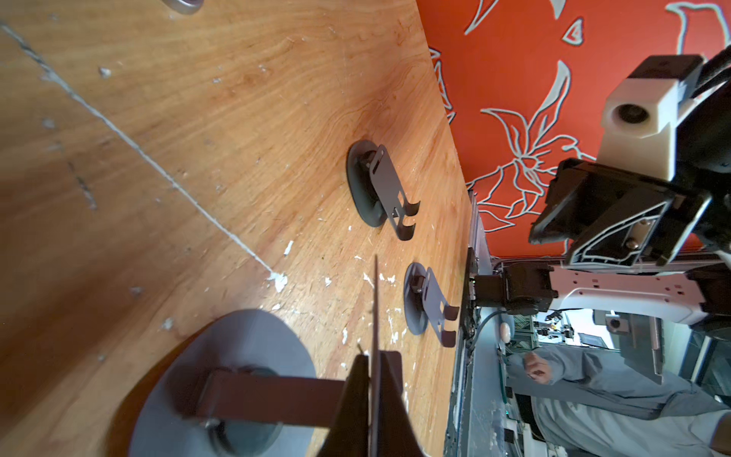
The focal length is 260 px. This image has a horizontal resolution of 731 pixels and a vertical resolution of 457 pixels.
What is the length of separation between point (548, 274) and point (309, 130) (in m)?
0.52

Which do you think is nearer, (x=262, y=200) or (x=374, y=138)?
(x=262, y=200)

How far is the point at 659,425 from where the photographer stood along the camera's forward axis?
85.2cm

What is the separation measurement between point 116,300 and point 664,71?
0.34 metres

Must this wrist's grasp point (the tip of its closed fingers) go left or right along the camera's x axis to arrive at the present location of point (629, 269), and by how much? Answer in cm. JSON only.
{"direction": "right", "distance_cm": 24.2}

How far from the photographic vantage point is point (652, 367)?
627 millimetres

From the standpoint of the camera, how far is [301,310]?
170 mm

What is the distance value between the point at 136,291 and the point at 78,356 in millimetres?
23

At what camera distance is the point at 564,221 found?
0.800ft

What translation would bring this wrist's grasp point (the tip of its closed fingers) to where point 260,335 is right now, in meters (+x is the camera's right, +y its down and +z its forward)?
(-0.061, 0.009, 0.047)

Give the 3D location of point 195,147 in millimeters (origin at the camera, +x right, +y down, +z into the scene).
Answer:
(-86, -34, 127)

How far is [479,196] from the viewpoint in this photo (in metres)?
0.78

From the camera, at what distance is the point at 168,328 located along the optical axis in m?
0.11

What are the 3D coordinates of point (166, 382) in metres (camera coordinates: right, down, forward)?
(-0.084, 0.063, 0.106)

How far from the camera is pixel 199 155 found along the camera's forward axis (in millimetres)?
128

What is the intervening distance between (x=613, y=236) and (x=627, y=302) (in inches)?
13.14

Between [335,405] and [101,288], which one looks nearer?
[101,288]

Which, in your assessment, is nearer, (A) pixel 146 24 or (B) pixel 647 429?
(A) pixel 146 24

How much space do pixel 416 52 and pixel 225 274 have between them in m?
0.47

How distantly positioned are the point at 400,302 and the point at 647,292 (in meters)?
0.44

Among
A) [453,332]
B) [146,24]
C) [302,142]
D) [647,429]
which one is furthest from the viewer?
[647,429]

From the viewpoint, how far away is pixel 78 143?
0.306ft

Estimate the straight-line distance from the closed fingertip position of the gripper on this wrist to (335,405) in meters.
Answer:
0.04

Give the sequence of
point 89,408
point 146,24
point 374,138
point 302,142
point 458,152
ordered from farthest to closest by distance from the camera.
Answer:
point 458,152 → point 374,138 → point 302,142 → point 146,24 → point 89,408

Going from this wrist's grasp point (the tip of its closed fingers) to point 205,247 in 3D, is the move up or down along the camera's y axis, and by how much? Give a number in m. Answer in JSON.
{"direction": "up", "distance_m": 0.038}

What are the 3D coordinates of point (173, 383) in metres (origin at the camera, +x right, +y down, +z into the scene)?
(-0.083, 0.064, 0.108)

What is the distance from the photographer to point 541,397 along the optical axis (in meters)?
1.03
